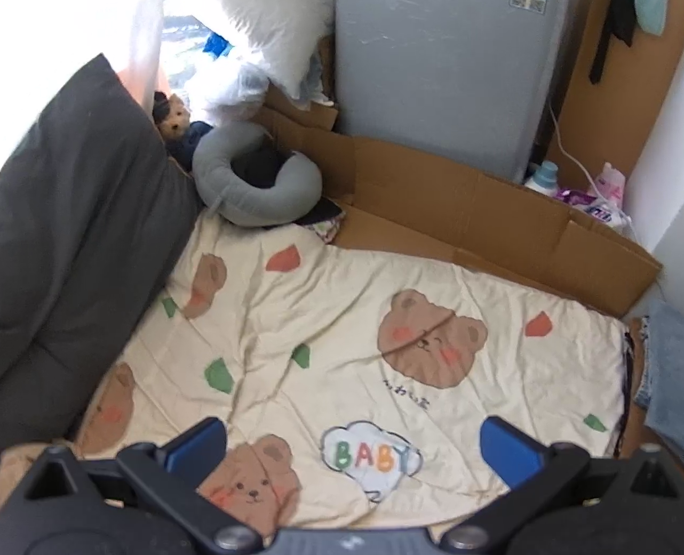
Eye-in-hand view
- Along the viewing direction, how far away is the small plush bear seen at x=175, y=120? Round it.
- 0.73 m
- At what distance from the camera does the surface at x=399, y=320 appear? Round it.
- 0.73 m
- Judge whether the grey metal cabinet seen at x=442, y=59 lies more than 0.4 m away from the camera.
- Yep
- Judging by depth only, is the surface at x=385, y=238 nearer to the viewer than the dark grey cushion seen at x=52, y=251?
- Nope
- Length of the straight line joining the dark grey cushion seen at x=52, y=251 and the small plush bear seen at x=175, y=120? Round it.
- 0.38 m
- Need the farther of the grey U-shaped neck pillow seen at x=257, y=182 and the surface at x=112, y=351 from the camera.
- The grey U-shaped neck pillow seen at x=257, y=182
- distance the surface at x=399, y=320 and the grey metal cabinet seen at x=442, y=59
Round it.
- 0.52 m
